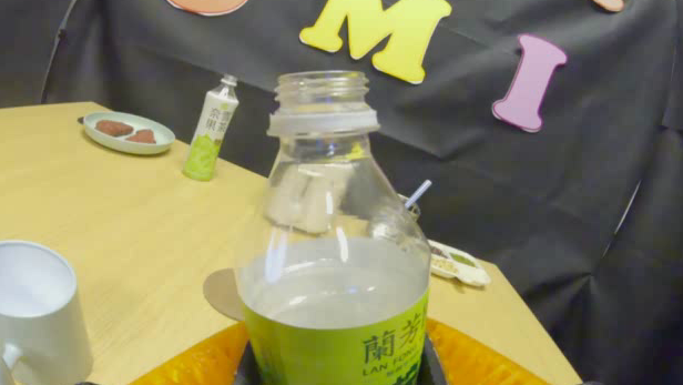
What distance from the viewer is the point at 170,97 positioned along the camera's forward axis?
0.82m

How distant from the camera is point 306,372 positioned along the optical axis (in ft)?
0.32

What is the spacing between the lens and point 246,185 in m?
0.72

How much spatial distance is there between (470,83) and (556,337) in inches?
34.09

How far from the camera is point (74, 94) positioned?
0.81 metres

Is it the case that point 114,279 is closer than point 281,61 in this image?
Yes

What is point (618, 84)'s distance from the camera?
2.429ft

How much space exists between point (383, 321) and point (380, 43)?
864 mm

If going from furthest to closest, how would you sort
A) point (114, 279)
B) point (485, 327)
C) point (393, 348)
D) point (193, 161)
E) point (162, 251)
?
1. point (193, 161)
2. point (485, 327)
3. point (162, 251)
4. point (114, 279)
5. point (393, 348)

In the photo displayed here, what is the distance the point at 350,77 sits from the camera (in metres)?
0.10

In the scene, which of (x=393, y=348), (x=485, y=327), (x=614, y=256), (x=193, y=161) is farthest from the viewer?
(x=614, y=256)

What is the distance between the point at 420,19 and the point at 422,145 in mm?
379

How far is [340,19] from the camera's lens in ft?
2.62

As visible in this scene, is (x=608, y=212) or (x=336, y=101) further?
(x=608, y=212)

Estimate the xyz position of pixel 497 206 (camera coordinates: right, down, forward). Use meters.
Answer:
(0.412, 0.047, 0.884)

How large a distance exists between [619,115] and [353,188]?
104.3 cm

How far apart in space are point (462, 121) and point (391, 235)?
0.83m

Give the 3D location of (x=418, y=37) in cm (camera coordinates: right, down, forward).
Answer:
(19.5, -44.7, 80.7)

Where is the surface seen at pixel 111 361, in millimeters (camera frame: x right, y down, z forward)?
(-173, 149, 197)

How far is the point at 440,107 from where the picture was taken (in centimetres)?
84.7

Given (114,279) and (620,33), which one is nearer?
(114,279)

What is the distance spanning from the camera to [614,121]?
762 mm

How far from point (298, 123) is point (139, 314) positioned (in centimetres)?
27.6
